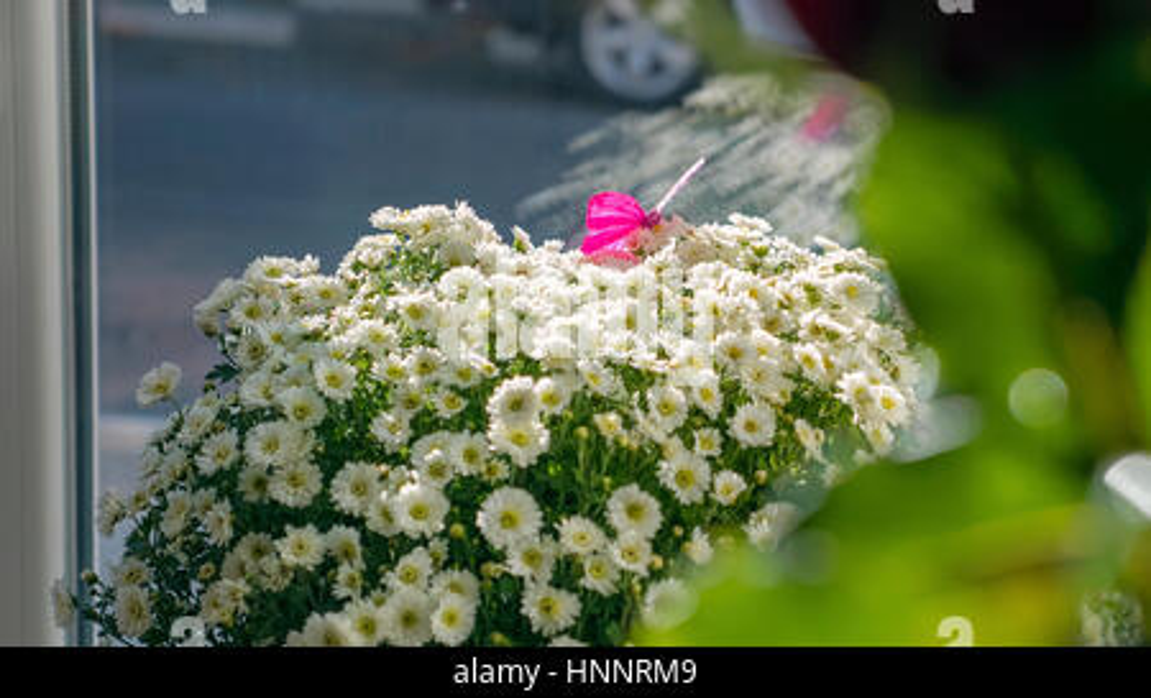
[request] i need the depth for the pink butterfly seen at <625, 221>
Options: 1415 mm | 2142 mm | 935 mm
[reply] 935 mm
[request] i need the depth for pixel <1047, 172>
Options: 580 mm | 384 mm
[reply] 384 mm
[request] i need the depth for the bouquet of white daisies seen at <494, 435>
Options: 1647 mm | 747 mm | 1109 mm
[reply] 747 mm
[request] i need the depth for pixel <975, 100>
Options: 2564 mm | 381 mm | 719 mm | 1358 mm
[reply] 381 mm
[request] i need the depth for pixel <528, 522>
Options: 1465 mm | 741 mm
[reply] 741 mm
